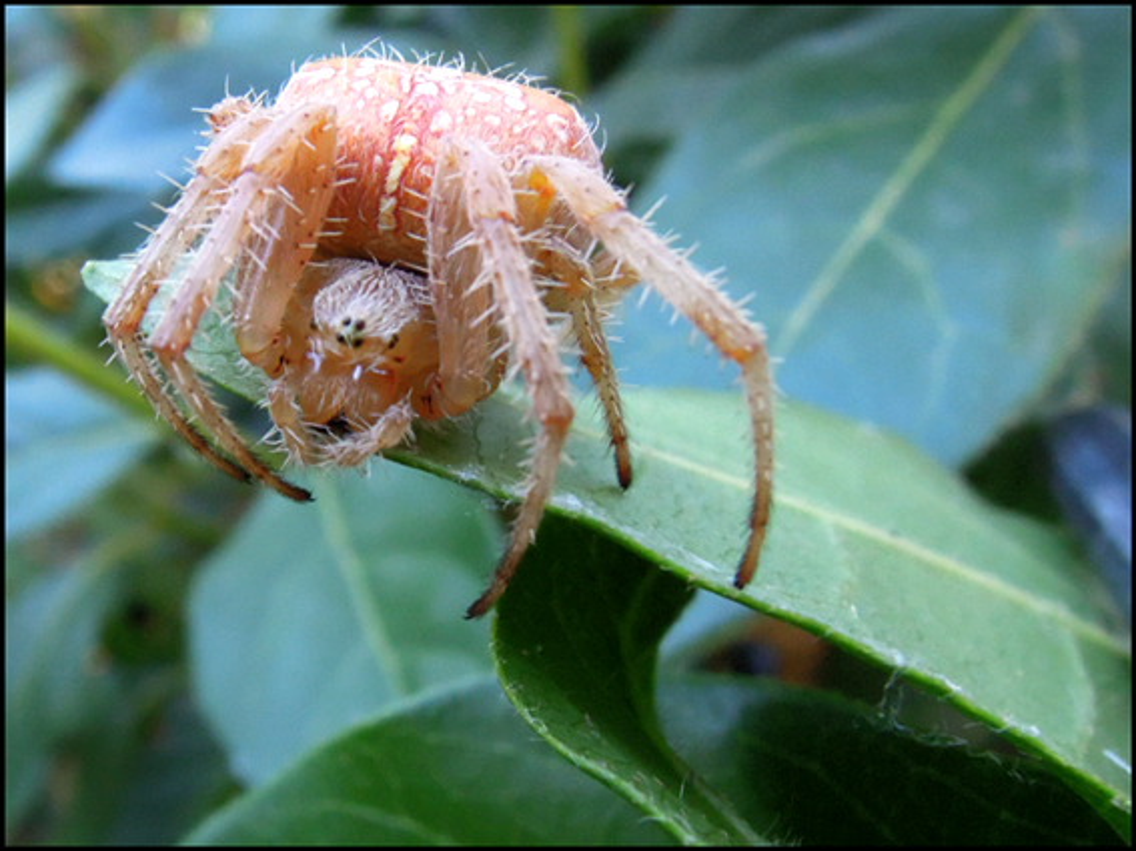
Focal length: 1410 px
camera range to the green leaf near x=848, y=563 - 0.04 metres
